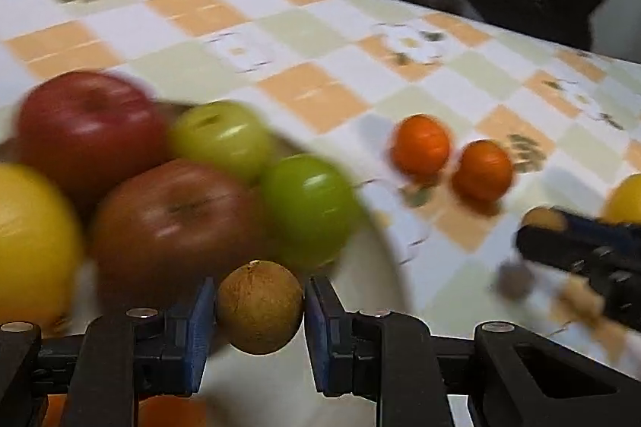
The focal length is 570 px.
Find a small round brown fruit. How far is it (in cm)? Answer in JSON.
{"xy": [260, 313], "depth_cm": 13.9}
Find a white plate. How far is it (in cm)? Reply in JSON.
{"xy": [387, 275], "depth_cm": 24.1}
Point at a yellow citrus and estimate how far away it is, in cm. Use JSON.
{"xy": [5, 245], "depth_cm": 17.0}
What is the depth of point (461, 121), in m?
0.384
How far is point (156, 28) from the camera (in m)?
0.373
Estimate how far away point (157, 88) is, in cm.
32.8
